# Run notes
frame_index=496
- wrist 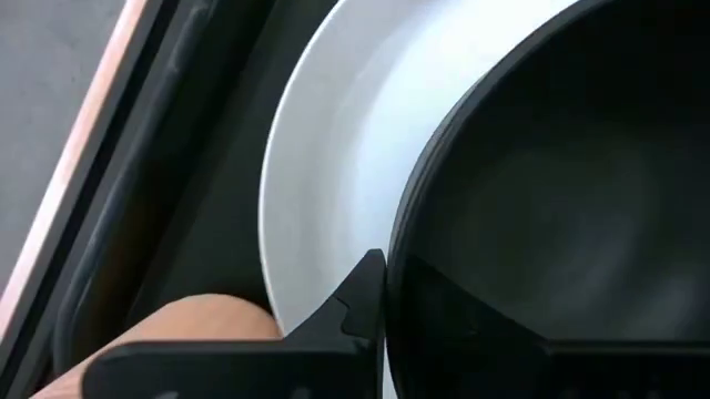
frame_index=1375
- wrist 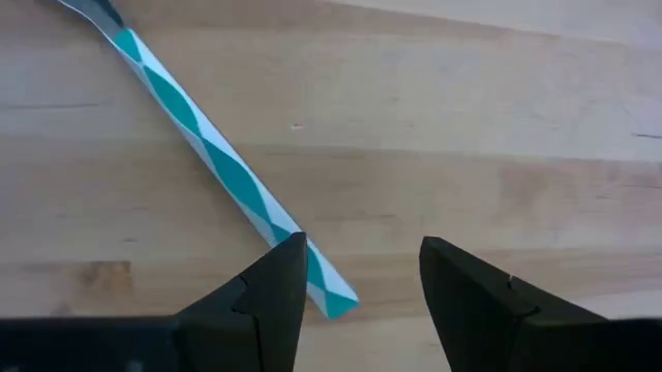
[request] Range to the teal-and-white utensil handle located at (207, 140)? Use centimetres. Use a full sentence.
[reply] From the viewpoint of this photo, the teal-and-white utensil handle located at (207, 140) is 10.8 cm away.
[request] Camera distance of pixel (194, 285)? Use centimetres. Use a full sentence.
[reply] In this image, the depth of pixel (194, 285) is roughly 13.1 cm.
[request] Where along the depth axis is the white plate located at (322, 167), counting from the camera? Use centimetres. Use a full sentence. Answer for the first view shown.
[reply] From the lens, the white plate located at (322, 167) is about 15.5 cm away.
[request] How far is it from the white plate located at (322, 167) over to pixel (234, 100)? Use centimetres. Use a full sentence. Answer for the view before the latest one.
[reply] Measured in 3D, the distance from the white plate located at (322, 167) to pixel (234, 100) is 5.4 cm.
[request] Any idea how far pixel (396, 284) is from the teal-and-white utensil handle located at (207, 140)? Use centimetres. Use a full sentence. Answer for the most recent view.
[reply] From pixel (396, 284) to the teal-and-white utensil handle located at (207, 140) it is 10.2 cm.
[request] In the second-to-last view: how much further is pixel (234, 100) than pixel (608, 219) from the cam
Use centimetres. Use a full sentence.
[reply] Pixel (234, 100) is farther from the camera than pixel (608, 219) by 3.5 cm.
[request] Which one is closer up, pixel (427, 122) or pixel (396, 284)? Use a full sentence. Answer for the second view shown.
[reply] Of pixel (427, 122) and pixel (396, 284), the camera is closer to pixel (427, 122).
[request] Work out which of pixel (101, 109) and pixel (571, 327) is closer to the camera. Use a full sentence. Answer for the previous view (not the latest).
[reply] For pixel (101, 109) versus pixel (571, 327), closer to the camera is pixel (571, 327).
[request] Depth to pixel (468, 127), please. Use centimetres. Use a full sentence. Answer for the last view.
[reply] The distance from the camera to pixel (468, 127) is 13.3 cm.
